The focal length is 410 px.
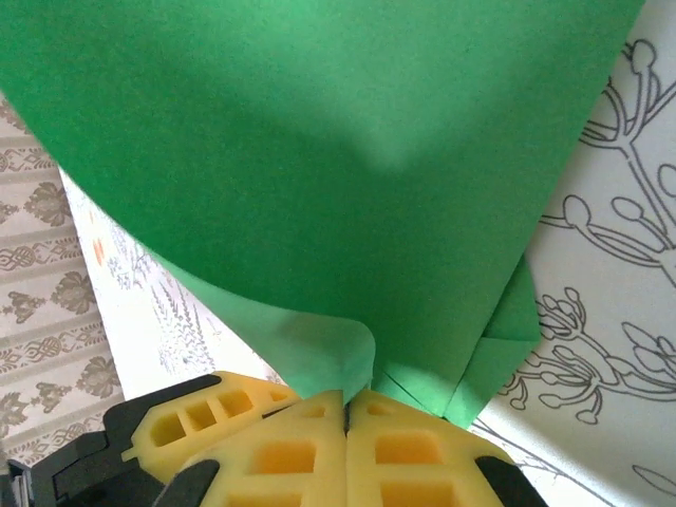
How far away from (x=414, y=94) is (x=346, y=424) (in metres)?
0.060

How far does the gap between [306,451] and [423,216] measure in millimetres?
47

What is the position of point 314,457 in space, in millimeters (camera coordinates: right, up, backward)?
(-4, -34, -68)

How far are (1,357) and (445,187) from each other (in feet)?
2.412

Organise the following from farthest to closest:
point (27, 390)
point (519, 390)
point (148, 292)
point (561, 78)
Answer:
1. point (27, 390)
2. point (148, 292)
3. point (519, 390)
4. point (561, 78)

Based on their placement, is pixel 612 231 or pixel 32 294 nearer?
pixel 612 231

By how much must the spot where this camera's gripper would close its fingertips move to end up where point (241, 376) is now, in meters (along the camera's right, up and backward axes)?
(-0.039, -0.012, -0.064)

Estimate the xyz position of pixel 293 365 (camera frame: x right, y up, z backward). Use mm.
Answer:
(-11, -26, -95)

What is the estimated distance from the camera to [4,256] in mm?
591

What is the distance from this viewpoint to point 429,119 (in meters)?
0.073

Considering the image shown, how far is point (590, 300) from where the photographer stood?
0.072m

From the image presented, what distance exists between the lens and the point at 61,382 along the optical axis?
626mm

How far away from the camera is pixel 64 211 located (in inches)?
25.18

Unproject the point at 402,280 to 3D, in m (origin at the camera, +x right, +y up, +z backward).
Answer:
(0.013, -0.006, -0.085)

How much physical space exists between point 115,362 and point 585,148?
0.712m

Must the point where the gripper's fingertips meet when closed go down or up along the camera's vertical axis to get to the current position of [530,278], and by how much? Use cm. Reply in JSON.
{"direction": "up", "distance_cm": 3.1}

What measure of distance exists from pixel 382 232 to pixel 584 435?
0.055 metres

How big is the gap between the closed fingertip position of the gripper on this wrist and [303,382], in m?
0.012

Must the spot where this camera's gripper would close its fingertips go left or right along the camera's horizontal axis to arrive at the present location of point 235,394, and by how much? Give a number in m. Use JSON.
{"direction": "left", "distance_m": 0.040}

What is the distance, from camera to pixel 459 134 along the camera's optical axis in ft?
0.233

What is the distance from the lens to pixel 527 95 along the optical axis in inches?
2.50

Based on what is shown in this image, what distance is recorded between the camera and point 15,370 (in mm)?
593

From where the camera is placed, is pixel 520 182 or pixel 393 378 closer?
pixel 520 182

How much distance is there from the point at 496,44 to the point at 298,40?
4.0 centimetres

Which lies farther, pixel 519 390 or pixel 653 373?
pixel 519 390

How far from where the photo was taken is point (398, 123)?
3.01 inches

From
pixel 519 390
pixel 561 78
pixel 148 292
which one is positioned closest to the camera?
pixel 561 78
